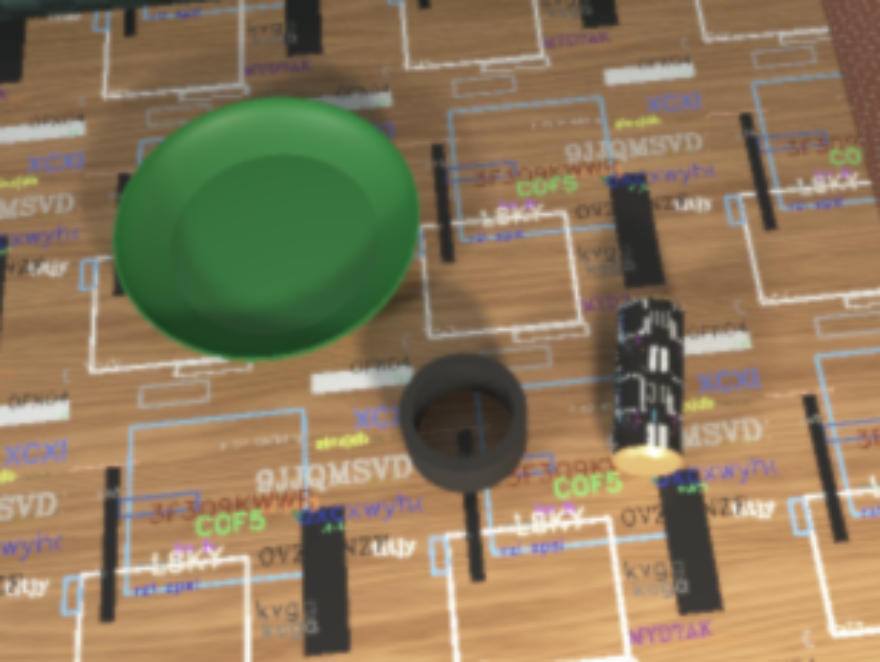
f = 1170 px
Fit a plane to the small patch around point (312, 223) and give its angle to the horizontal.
0°
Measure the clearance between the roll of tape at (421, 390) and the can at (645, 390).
65 millimeters
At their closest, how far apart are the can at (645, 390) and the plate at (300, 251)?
171 millimeters
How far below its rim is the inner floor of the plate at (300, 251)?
31 millimeters
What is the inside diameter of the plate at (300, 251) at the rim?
247 millimeters
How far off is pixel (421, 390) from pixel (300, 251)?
187 millimeters
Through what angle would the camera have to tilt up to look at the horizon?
63°
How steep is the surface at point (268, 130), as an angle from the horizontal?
34°
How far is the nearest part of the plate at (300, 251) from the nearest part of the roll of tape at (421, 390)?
67 millimeters
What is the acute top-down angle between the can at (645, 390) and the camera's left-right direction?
84°
